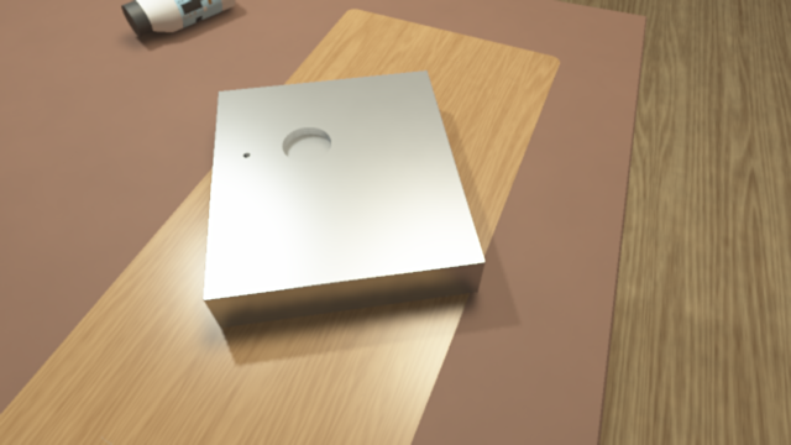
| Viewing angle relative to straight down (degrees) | 37 deg |
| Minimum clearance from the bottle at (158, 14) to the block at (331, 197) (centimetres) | 14 centimeters |
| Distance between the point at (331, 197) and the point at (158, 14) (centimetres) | 29 centimeters |
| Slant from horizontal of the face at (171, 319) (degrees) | 0 deg |
